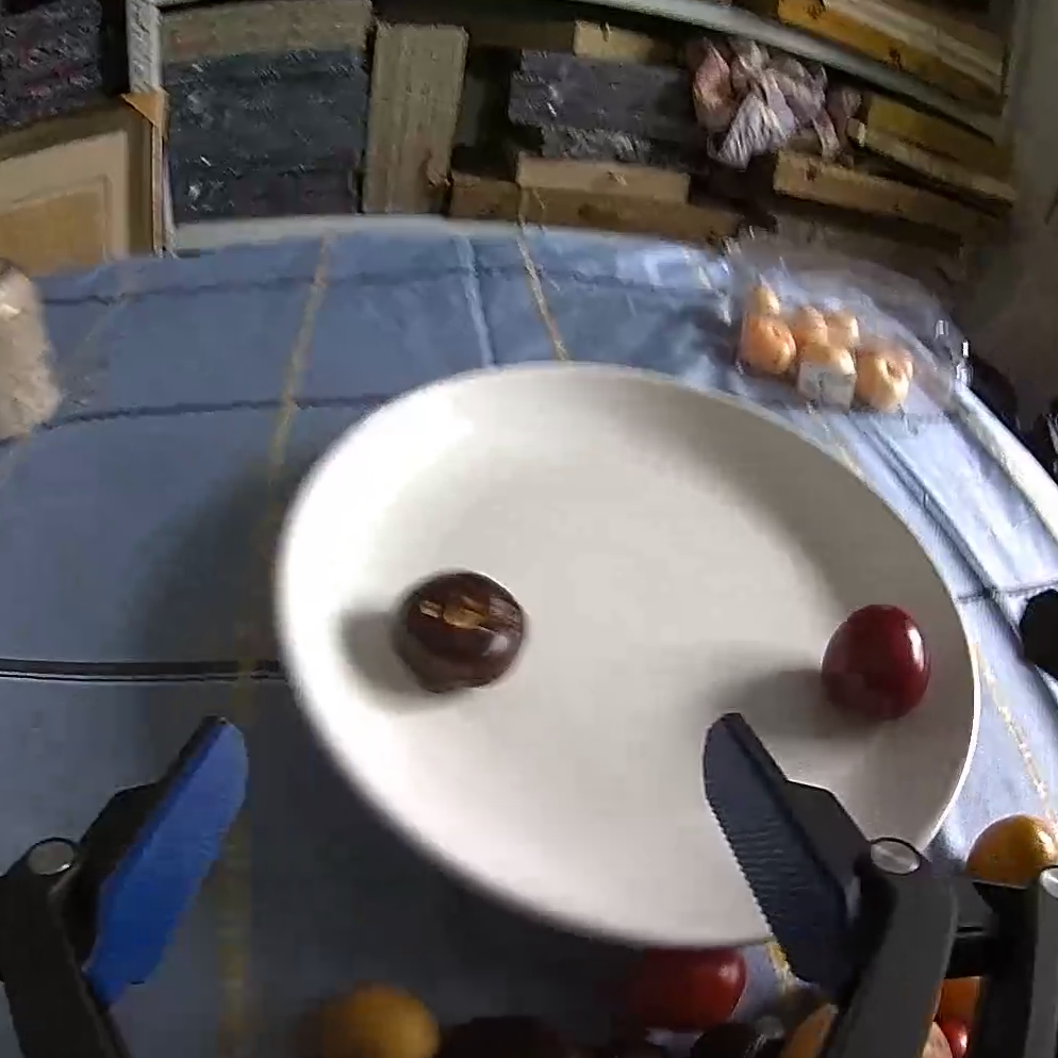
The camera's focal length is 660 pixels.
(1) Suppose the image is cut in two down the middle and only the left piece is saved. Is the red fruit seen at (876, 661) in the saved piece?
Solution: No
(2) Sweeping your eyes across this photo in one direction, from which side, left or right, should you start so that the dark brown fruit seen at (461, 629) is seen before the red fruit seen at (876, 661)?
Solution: Left
